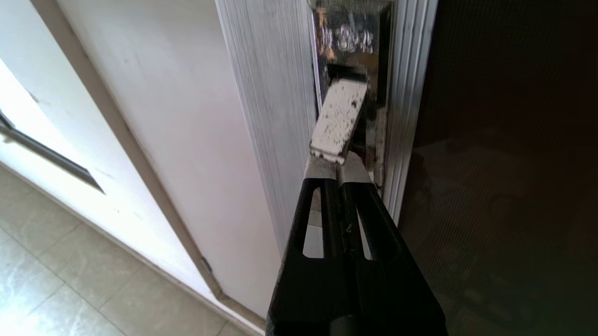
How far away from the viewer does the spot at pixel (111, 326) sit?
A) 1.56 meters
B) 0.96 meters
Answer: A
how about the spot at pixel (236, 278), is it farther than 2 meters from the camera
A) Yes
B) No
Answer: B
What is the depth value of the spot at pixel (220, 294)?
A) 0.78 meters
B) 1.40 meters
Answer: B
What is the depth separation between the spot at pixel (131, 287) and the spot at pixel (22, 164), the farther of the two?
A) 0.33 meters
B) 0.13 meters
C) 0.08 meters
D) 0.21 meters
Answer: A
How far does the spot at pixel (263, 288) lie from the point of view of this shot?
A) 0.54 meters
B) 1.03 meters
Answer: B
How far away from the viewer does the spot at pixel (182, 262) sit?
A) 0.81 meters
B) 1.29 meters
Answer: B
